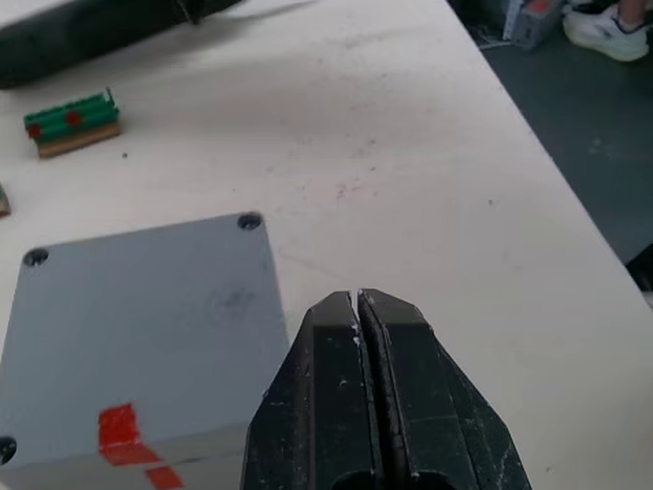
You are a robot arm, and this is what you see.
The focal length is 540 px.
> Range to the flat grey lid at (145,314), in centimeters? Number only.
14.8
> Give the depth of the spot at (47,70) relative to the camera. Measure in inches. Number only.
12.5
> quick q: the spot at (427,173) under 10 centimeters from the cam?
no
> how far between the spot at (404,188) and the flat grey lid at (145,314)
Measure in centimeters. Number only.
14.5
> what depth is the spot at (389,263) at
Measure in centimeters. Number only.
22.3
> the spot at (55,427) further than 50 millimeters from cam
yes
